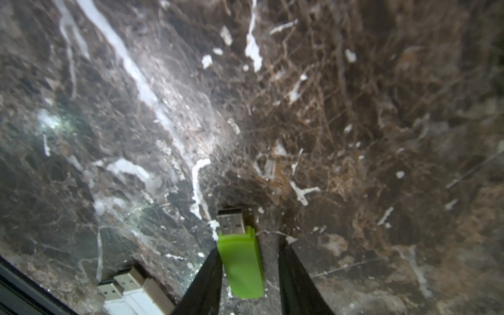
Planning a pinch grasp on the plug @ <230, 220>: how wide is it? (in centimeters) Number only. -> 1.2
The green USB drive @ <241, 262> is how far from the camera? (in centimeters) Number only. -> 8.6
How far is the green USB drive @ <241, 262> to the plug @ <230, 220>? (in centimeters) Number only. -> 2.2
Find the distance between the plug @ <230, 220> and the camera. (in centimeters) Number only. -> 8.1
